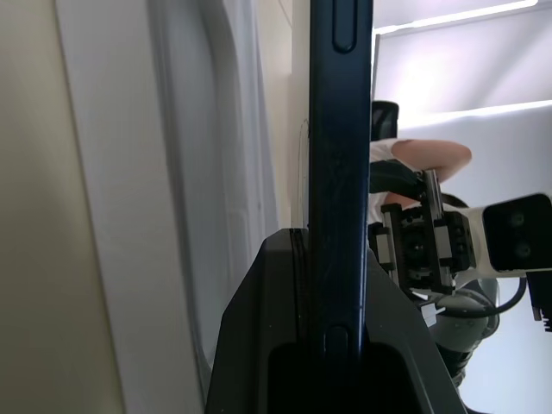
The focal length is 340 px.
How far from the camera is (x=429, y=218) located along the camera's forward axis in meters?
0.206

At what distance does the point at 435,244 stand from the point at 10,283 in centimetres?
20.0

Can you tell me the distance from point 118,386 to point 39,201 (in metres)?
0.056

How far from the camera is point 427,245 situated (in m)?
0.208

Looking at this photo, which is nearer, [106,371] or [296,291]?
[296,291]

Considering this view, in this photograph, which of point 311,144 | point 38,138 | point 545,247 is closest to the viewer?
point 311,144

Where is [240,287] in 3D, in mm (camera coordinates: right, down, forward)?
(-7, 16, 70)

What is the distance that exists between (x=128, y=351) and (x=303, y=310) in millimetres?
62

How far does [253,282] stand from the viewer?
71mm

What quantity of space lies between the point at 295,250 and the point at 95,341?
0.061m

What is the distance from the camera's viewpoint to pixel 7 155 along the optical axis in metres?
0.071

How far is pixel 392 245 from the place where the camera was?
217 millimetres

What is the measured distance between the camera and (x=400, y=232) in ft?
0.712

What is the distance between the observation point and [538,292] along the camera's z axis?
18.9 centimetres

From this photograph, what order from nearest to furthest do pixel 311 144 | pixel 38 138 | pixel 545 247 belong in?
pixel 311 144, pixel 38 138, pixel 545 247

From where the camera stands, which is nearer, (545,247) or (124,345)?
(124,345)

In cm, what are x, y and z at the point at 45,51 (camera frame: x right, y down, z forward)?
(-5.6, -3.8, 8.1)

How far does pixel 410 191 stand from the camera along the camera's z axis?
0.683 feet

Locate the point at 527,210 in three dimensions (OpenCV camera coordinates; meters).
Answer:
(0.139, 0.000, 0.186)

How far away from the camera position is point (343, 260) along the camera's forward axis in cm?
5.7

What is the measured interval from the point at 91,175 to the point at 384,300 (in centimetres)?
8.0

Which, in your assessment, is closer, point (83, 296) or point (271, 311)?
point (271, 311)
